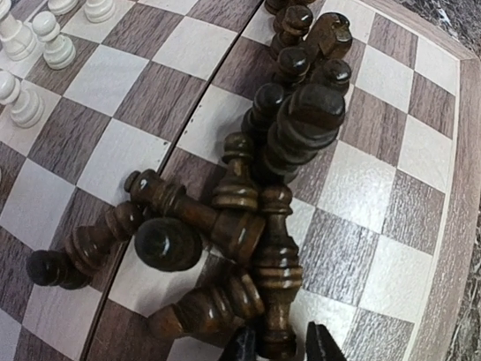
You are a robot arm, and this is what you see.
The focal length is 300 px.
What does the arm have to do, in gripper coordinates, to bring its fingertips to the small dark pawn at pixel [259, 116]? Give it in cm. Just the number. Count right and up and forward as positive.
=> [-0.8, 6.5, 3.6]
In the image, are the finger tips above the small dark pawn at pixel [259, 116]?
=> No
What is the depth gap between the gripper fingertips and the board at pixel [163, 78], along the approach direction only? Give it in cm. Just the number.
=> 6.0
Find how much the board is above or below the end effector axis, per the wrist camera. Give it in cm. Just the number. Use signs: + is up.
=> 7.7
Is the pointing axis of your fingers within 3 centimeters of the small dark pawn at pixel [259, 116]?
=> No
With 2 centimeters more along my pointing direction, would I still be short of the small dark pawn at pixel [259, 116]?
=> Yes
